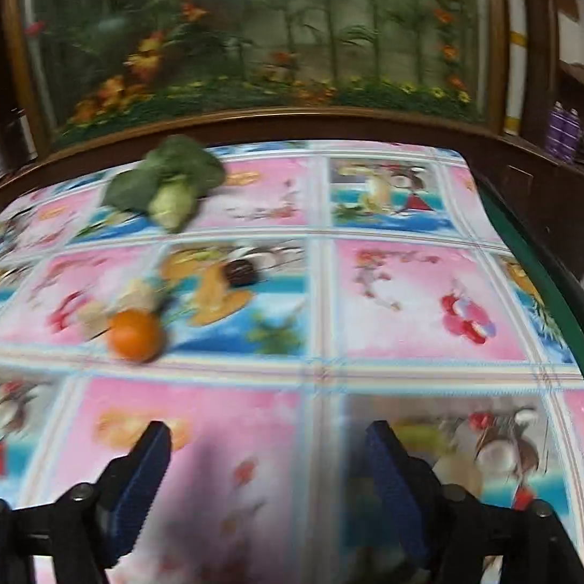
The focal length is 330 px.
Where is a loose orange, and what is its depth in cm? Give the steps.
Location: (136, 334)
Edge pixels: (131, 362), (141, 309)
Size in the image = √((141 − 131)² + (362 − 309)²) = 54 px
Actual size ≈ 2.9 cm
Depth = focal length × actual size ÷ size in the image = 330 × 2.9 ÷ 54 = 17.7 cm
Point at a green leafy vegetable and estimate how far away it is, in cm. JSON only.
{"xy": [171, 186], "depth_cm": 26.3}
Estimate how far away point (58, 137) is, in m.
0.948
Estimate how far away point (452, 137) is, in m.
0.775
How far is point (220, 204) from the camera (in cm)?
30.5
